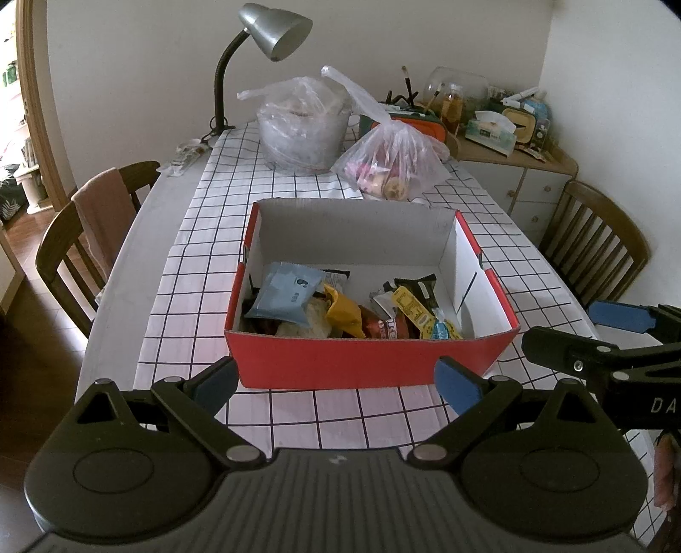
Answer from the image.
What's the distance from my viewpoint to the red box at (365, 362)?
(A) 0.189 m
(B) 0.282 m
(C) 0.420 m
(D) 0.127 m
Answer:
B
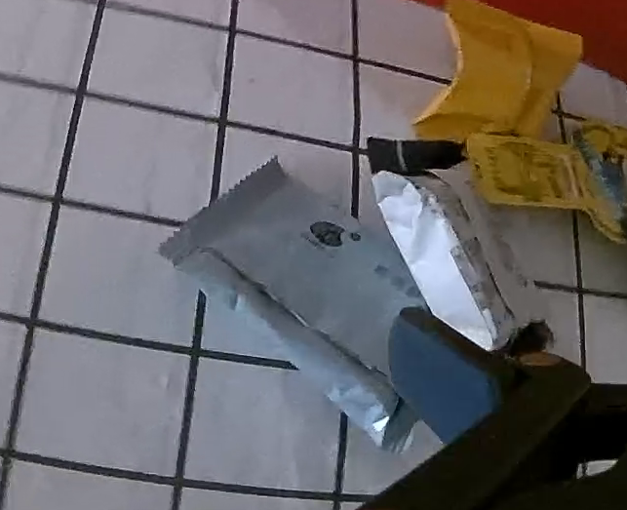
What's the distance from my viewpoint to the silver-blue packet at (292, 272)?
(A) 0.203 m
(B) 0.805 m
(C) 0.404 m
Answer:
A
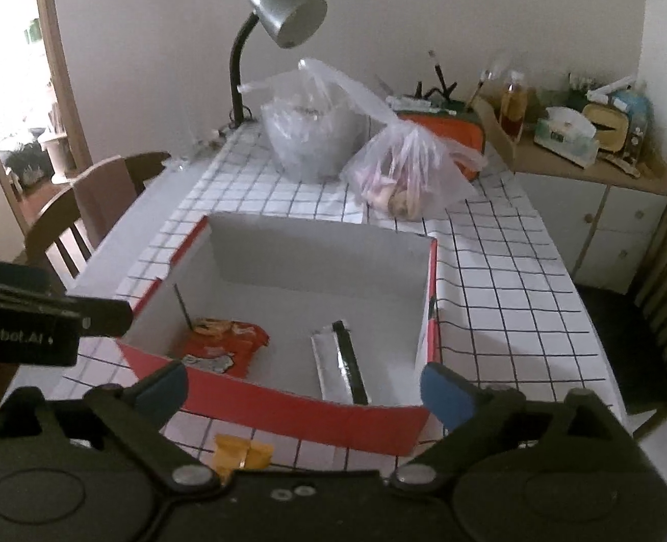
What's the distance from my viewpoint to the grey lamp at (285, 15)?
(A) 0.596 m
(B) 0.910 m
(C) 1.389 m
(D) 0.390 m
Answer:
A
